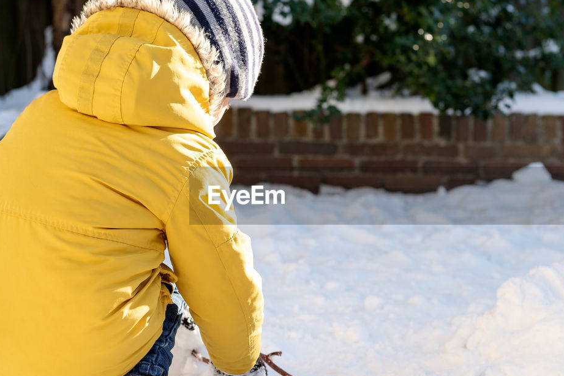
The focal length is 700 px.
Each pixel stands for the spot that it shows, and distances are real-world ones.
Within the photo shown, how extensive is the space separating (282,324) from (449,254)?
96 cm

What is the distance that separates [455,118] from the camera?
383 cm

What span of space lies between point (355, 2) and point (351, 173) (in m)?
0.92

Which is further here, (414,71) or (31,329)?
(414,71)

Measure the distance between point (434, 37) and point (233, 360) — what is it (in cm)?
235

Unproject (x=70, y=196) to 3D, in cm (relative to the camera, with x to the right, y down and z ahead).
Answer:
(-40, 2, 134)

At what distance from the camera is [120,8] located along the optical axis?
4.76 feet

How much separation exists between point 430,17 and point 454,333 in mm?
1835

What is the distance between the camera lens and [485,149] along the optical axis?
12.6 feet

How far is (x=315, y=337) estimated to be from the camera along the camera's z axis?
2161 mm

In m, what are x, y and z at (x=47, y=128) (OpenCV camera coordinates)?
(-0.47, -0.12, 1.41)

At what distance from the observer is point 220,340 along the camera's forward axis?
147 cm

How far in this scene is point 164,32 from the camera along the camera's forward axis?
1.41 m

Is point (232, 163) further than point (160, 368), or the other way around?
point (232, 163)

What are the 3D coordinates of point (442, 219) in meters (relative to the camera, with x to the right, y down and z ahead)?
(0.79, 0.16, 3.40)

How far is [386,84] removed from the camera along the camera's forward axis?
4.10 metres

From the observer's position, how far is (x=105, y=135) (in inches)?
53.8

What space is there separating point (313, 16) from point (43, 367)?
2486 millimetres

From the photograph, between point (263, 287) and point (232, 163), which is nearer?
point (263, 287)

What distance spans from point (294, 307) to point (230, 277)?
1014 mm

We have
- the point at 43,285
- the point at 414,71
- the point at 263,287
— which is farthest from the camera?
the point at 414,71

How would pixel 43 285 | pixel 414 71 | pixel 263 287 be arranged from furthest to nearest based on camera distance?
pixel 414 71, pixel 263 287, pixel 43 285

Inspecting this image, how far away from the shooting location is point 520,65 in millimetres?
3878
